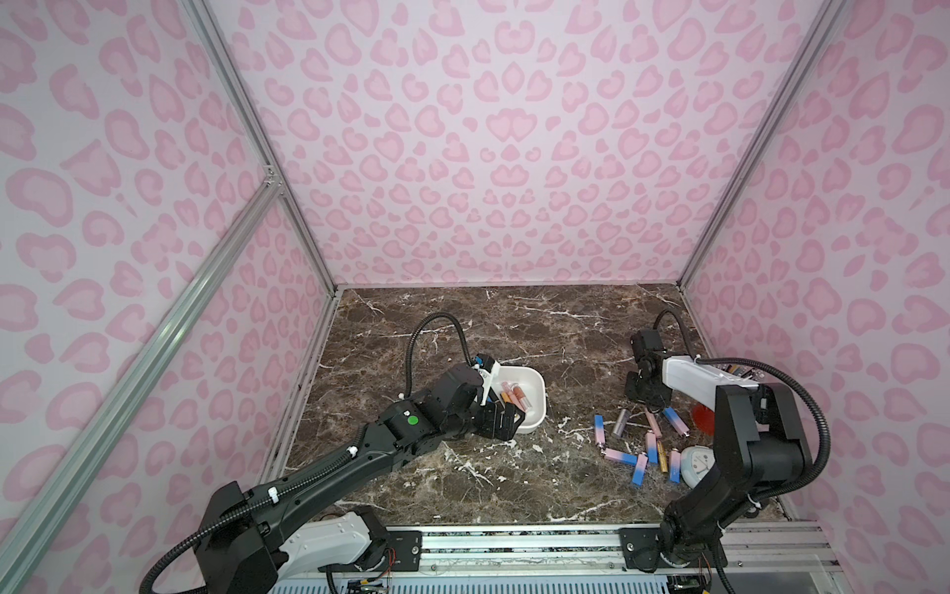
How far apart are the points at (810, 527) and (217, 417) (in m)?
1.28
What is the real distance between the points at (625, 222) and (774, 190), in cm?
35.3
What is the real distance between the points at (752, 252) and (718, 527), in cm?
71.5
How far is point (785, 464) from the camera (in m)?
0.47
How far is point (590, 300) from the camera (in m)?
1.20
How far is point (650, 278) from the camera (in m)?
1.27
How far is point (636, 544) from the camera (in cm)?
75.5
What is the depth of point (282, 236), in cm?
102.1
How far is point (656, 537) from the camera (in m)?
0.76
